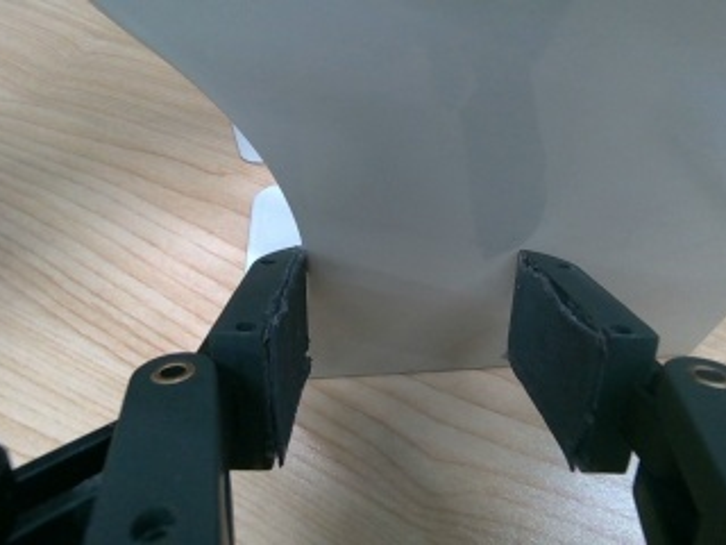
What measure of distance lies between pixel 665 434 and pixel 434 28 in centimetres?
6.4

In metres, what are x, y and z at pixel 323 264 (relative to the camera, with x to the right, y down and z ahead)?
(-0.008, -0.002, 0.099)

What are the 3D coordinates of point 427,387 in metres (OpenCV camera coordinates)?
(0.019, 0.033, 0.144)

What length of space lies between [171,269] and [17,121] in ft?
0.44

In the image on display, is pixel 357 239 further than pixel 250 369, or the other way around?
pixel 357 239

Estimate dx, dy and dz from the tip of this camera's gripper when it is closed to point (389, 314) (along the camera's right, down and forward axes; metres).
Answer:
(-0.005, 0.003, 0.002)

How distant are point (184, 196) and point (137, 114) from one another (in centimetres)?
6.8

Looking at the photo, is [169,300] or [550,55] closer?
[550,55]

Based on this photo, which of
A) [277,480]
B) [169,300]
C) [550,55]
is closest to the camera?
[550,55]

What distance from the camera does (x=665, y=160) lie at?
3.29 inches

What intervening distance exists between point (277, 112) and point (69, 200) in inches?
6.37

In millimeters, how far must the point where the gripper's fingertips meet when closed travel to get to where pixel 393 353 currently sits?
27

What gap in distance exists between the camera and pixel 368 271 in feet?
0.33

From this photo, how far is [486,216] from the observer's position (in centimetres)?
9.2

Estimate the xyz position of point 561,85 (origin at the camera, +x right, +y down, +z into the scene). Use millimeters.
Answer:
(31, -29, 75)

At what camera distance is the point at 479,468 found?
129 millimetres

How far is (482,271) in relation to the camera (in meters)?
0.10

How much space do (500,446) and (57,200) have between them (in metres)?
0.19

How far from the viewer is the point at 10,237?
7.42 inches

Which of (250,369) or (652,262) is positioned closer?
(250,369)

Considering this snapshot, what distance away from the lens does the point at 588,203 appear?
90 millimetres

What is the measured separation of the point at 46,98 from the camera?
0.25 m

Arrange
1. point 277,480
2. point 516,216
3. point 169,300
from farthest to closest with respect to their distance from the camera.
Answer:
point 169,300 > point 277,480 > point 516,216

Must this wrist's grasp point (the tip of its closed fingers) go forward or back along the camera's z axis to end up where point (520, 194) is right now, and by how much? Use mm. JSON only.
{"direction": "back", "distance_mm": 24}

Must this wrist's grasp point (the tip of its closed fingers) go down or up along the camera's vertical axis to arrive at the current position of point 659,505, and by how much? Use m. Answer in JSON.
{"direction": "down", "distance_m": 0.025}

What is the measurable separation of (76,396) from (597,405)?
0.466 feet

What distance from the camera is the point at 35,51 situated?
0.28 meters
